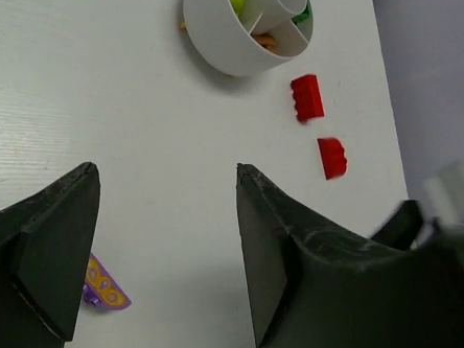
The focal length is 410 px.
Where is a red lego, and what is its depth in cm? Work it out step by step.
Pixel: (331, 151)
Edge pixels: (329, 138), (338, 177)
Apparent size = sqrt((338 - 329)^2 + (177 - 138)^2) = 40 px
Physical size ≈ 5.8 cm
Depth = focal length * physical size / apparent size = 410 * 5.8 / 40 = 59.5 cm
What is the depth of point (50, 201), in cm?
10.4
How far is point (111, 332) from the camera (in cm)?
37.1
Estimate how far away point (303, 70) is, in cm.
63.4
